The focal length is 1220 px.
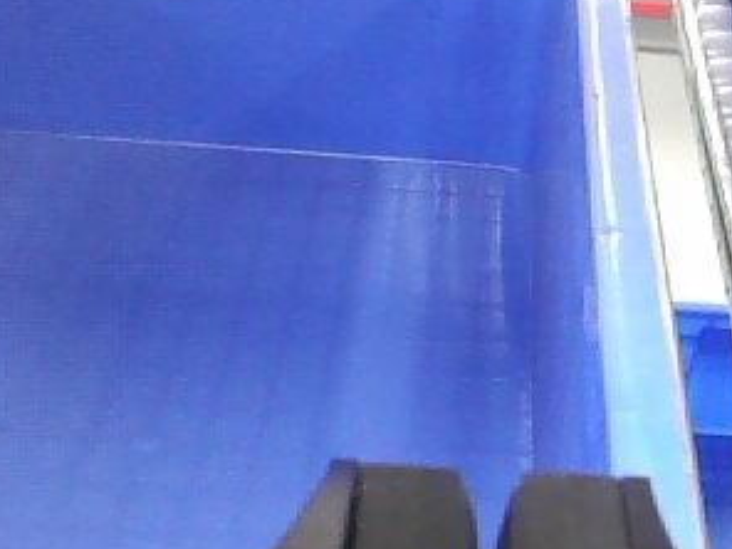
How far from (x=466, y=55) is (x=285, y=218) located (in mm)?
112

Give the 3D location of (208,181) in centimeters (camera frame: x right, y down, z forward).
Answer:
(-7.3, -4.4, 58.1)

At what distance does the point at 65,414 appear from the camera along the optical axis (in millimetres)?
465

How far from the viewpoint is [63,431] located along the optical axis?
458 mm

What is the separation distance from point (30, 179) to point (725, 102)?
1.235 ft

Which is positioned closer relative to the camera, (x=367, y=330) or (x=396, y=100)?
(x=367, y=330)

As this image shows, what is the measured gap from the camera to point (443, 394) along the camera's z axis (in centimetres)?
47.1

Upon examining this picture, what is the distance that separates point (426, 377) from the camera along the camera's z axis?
0.48m

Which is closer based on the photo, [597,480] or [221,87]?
[597,480]

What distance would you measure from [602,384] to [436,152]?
1.131 feet

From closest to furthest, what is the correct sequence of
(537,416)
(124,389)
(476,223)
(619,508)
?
(619,508)
(537,416)
(124,389)
(476,223)

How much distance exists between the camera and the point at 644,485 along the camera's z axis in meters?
0.12

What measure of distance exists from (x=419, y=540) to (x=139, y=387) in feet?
1.24

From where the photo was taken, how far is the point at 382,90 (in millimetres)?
575

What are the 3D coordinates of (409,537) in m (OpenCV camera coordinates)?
(0.004, 0.024, 0.112)

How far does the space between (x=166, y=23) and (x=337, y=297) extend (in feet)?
0.51

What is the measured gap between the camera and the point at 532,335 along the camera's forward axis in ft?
1.60

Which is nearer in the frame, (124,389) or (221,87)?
(124,389)

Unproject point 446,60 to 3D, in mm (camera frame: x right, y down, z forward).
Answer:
(37, -99, 563)

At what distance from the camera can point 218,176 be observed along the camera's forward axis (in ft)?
1.92

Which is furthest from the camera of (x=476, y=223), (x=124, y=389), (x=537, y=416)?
(x=476, y=223)

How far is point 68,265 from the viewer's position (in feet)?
1.75

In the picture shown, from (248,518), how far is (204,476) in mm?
26
